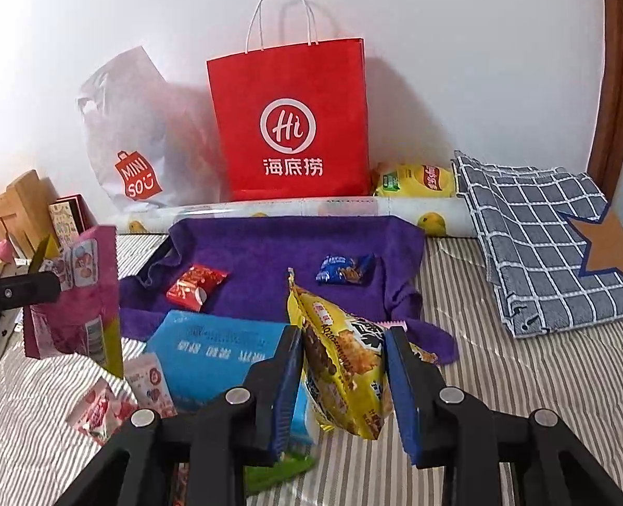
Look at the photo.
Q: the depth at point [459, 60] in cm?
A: Roughly 41.2 centimeters.
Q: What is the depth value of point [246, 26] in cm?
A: Roughly 43.9 centimeters.
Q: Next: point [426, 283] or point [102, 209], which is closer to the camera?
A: Point [426, 283].
